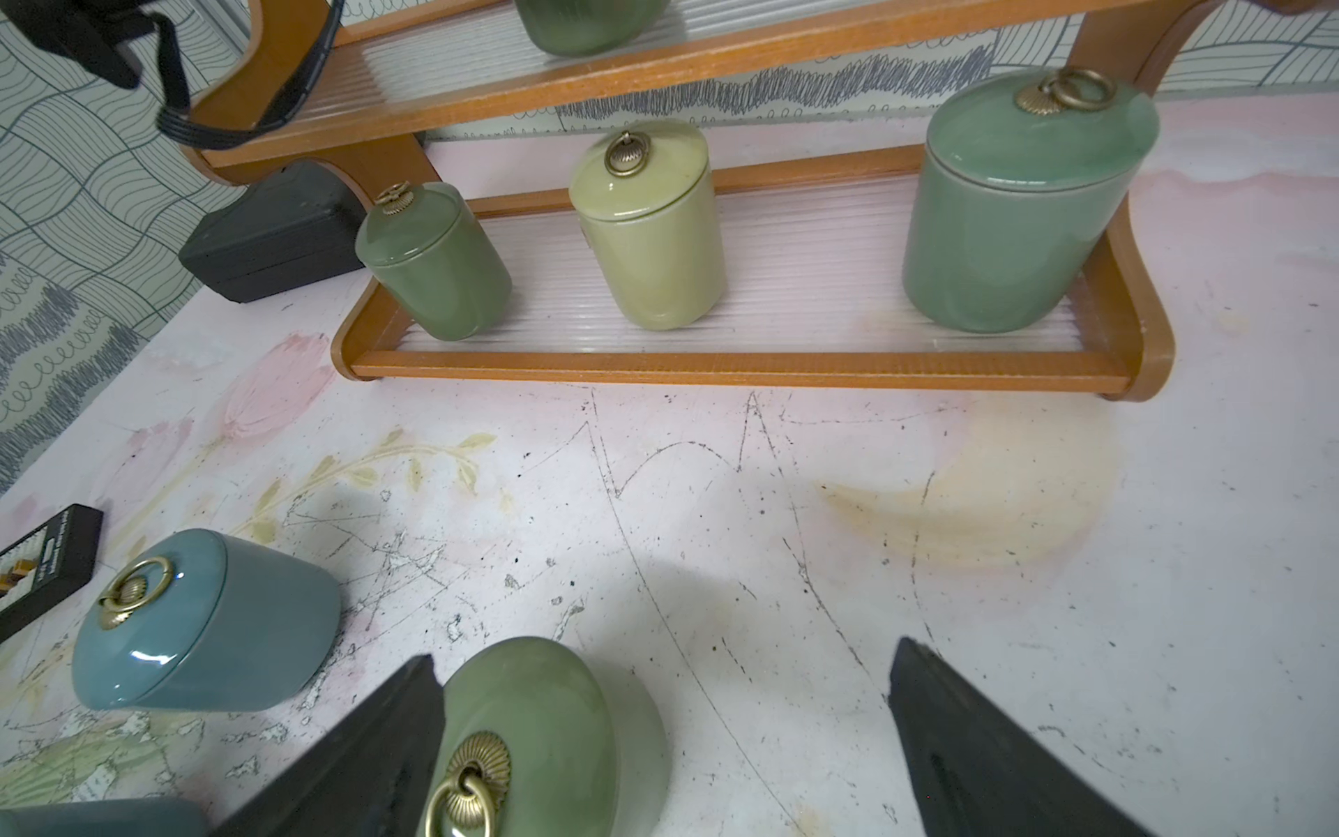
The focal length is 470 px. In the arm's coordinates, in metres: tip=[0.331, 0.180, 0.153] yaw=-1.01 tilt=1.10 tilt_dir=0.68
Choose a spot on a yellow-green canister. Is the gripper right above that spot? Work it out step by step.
Yellow-green canister: at (644, 196)
Going straight down, the gripper lands at: (737, 726)
Gap right in the picture ≈ -0.017 m
Gap up in the picture ≈ 0.204 m
Picture right, in the arm's axes = (cos(yaw), sin(yaw)) = (cos(-1.01), sin(-1.01)) = (0.532, -0.847)
Picture up, in the arm's axes = (-sin(yaw), cos(yaw)) = (0.847, 0.532)
Move = gap right × picture right + gap up × picture up = -0.017 × (0.532, -0.847) + 0.204 × (0.847, 0.532) = (0.164, 0.123) m
New position = tip + move = (0.331, 0.180) + (0.164, 0.123) = (0.495, 0.303) m
Distance to move = √(0.164² + 0.123²) = 0.205 m
Lined up (within 0.02 m)? 0.205 ≥ 0.02, so no
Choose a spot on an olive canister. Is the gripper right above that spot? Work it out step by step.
Olive canister: at (425, 248)
Going straight down, the gripper lands at: (737, 726)
Gap right in the picture ≈ -0.159 m
Gap up in the picture ≈ 0.226 m
Picture right, in the arm's axes = (cos(yaw), sin(yaw)) = (cos(-1.01), sin(-1.01)) = (0.532, -0.847)
Picture up, in the arm's axes = (-sin(yaw), cos(yaw)) = (0.847, 0.532)
Move = gap right × picture right + gap up × picture up = -0.159 × (0.532, -0.847) + 0.226 × (0.847, 0.532) = (0.107, 0.255) m
New position = tip + move = (0.331, 0.180) + (0.107, 0.255) = (0.438, 0.435) m
Distance to move = √(0.107² + 0.255²) = 0.277 m
Lined up (within 0.02 m)? 0.277 ≥ 0.02, so no
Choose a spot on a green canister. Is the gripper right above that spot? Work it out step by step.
Green canister: at (1039, 144)
Going straight down, the gripper lands at: (737, 726)
Gap right in the picture ≈ 0.145 m
Gap up in the picture ≈ 0.172 m
Picture right, in the arm's axes = (cos(yaw), sin(yaw)) = (cos(-1.01), sin(-1.01)) = (0.532, -0.847)
Picture up, in the arm's axes = (-sin(yaw), cos(yaw)) = (0.847, 0.532)
Move = gap right × picture right + gap up × picture up = 0.145 × (0.532, -0.847) + 0.172 × (0.847, 0.532) = (0.223, -0.031) m
New position = tip + move = (0.331, 0.180) + (0.223, -0.031) = (0.554, 0.149) m
Distance to move = √(0.223² + (-0.031)²) = 0.225 m
Lined up (within 0.02 m)? 0.225 ≥ 0.02, so no
